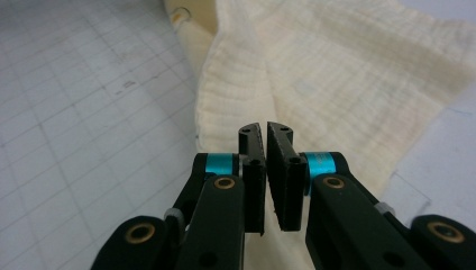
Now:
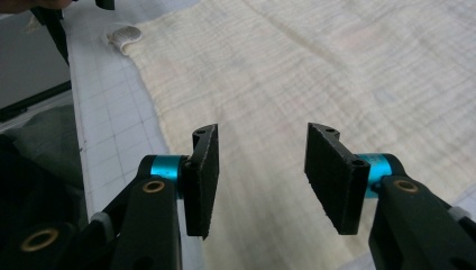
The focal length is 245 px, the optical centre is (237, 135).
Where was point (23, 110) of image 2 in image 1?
out of view
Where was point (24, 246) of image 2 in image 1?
on the gripper
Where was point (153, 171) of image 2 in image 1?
on the gripper
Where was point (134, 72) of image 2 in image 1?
out of view
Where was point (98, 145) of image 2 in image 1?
out of view
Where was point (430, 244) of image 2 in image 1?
on the gripper
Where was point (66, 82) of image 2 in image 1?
out of view
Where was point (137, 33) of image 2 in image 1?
out of view
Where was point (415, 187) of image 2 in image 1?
on the gripper
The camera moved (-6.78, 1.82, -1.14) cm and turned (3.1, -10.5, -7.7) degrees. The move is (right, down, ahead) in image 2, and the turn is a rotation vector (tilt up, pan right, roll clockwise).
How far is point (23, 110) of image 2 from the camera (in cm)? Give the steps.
Same point in image 1: out of view, so can't triangulate
Depth by eye ≈ 121.9 cm
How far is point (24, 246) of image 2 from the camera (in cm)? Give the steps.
Same point in image 1: it moves with the camera, so can't triangulate
Depth by eye ≈ 4.8 cm
